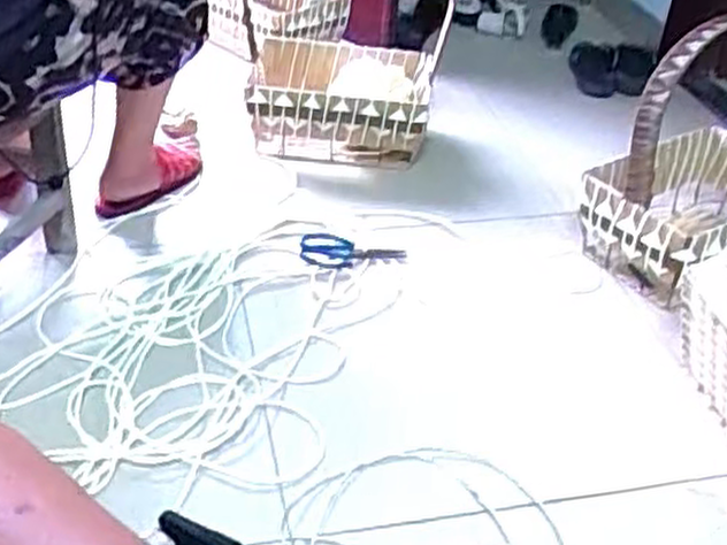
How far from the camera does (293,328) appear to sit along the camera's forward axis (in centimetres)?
132.6

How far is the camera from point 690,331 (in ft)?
4.14

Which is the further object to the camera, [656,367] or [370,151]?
[370,151]

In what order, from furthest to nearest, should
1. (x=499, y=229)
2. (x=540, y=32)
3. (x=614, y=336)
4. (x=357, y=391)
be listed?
(x=540, y=32) → (x=499, y=229) → (x=614, y=336) → (x=357, y=391)

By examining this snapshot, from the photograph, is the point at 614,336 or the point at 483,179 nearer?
the point at 614,336

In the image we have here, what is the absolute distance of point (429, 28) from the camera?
2.22 meters

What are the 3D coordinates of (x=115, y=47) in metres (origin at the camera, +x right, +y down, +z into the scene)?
(-0.340, -0.308, 1.237)

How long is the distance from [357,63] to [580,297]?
62.9 cm

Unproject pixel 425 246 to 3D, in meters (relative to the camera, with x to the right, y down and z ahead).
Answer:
(0.102, -0.043, 1.520)

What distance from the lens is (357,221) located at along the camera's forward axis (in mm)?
1550

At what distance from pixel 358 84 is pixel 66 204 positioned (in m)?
0.57

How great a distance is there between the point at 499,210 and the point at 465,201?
64mm

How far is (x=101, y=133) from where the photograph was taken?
1439 millimetres

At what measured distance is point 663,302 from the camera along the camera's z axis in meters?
1.45

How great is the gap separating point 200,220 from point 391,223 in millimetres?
343

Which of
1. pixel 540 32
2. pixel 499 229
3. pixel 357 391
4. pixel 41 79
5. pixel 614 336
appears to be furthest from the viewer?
pixel 540 32

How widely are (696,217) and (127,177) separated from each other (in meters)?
1.04

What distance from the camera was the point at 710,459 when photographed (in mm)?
1216

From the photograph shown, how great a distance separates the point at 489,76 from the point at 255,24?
65.5cm

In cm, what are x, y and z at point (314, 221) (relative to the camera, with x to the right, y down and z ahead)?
(-8.5, -8.9, 158.0)

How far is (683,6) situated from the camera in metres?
2.23

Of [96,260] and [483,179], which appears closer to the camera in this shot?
[96,260]

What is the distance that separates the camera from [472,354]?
142.1cm
